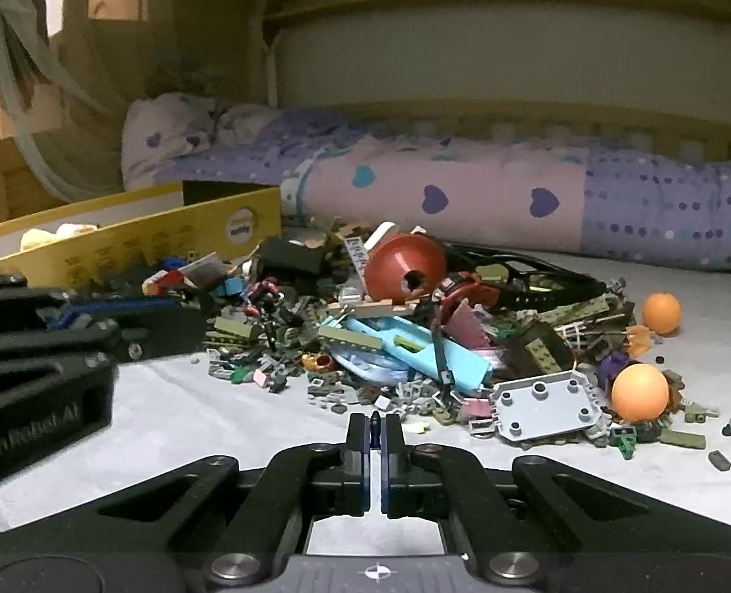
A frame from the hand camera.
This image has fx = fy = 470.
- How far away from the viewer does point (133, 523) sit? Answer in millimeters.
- It's roughly 60 millimeters from the lens.
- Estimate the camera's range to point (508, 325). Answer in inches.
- About 14.7 inches.
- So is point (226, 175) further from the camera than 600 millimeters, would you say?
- yes
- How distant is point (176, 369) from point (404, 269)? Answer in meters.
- 0.212 meters
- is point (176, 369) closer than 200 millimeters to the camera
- no
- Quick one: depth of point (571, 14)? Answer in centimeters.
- Around 121.9 centimeters.
